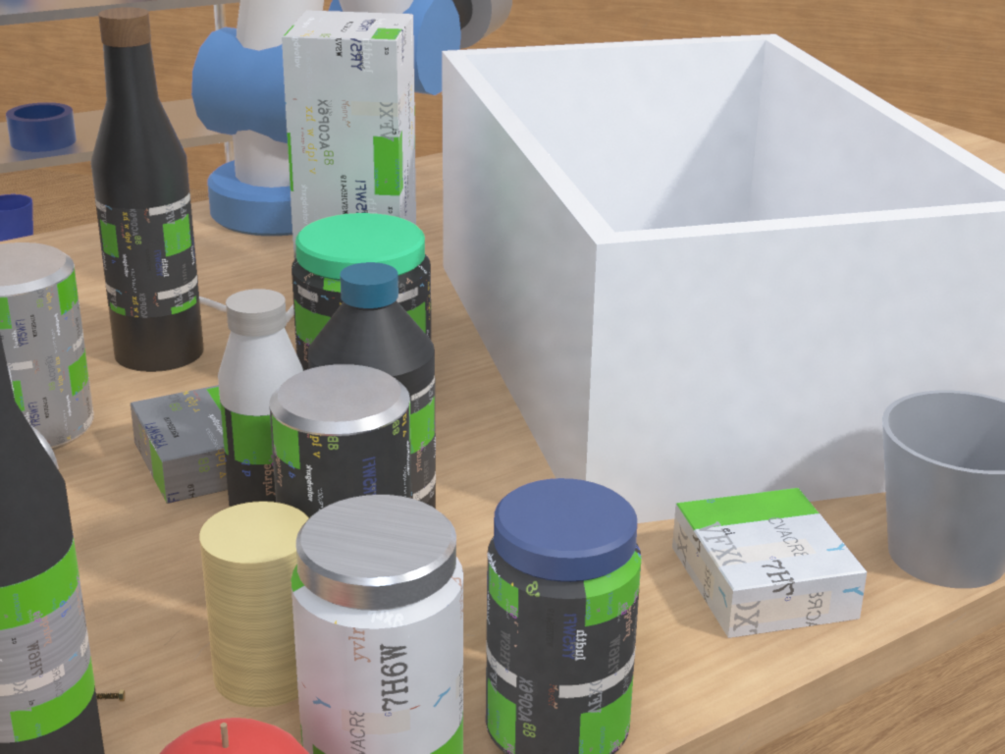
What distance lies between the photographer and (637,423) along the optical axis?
783mm

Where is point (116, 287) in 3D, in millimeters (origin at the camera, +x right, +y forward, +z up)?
(-251, 947, 58)

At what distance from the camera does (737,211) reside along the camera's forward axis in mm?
1158

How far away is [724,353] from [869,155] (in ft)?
0.840

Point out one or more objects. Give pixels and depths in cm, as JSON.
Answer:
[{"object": "cylinder", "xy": [252, 601], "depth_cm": 64.3}, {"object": "box", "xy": [767, 562], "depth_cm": 72.8}]

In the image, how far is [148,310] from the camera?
0.949 meters

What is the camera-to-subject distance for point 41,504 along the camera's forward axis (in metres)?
0.558

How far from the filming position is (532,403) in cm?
89.3

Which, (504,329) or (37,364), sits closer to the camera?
(37,364)

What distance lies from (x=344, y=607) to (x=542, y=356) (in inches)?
12.86

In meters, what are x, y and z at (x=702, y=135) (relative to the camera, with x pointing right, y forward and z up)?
(0.154, 1.121, 0.186)

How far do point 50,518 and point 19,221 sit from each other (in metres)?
1.865

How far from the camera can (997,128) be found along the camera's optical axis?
3293 mm

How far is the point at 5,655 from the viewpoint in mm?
570

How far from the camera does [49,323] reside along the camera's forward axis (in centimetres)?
84.0

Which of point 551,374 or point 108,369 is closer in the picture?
point 551,374

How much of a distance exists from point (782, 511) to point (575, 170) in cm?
41.9

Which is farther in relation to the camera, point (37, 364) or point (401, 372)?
point (37, 364)
